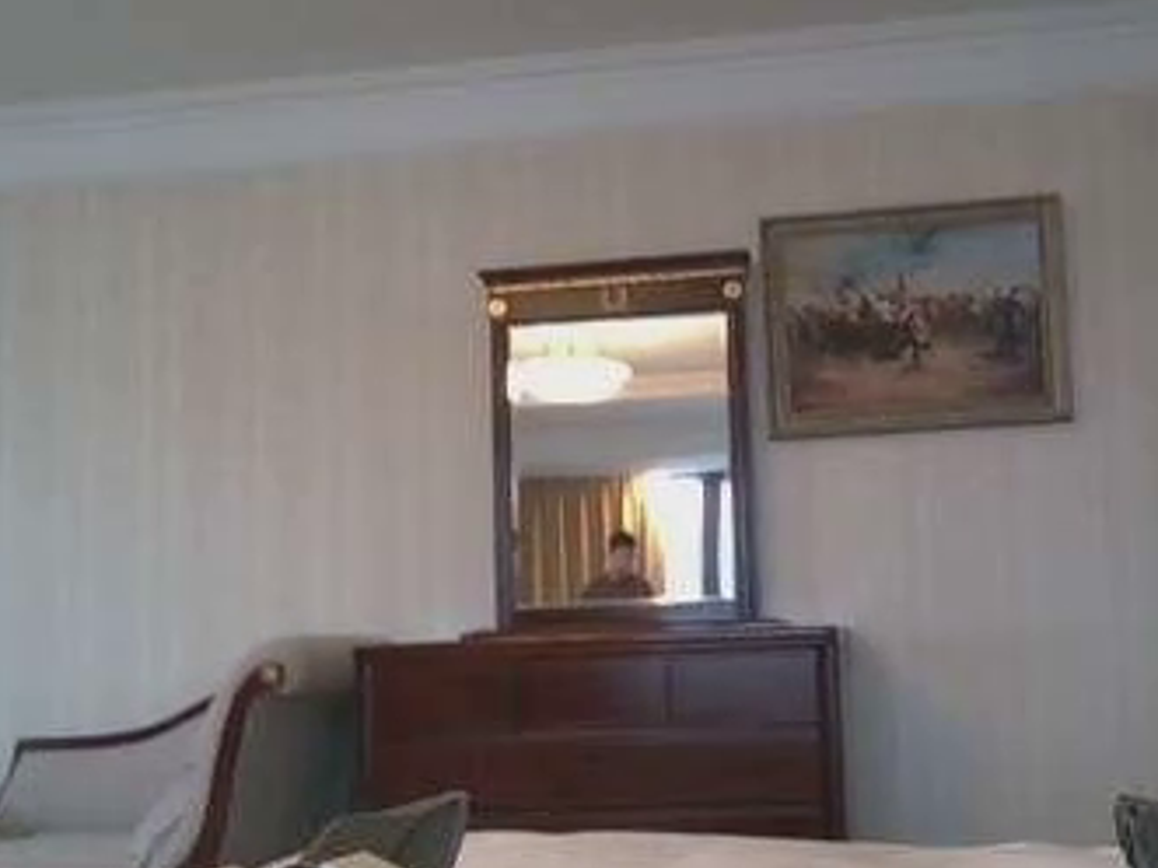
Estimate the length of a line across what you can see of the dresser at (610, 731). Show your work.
True span ≈ 110.8 cm
Opposite edges: (362, 731), (841, 731)
Span in pixels = 841 - 362 = 479 px
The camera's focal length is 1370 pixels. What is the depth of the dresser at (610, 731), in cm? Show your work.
Distance from the camera = focal length × true span / span in pixels = 1370 × 110.8 / 479 = 316.9 cm
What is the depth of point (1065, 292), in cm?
348.3
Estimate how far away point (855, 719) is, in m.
3.460
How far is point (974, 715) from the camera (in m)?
3.425
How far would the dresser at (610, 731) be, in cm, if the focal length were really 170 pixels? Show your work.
Distance from the camera = focal length × true span / span in pixels = 170 × 110.8 / 479 = 39.3 cm
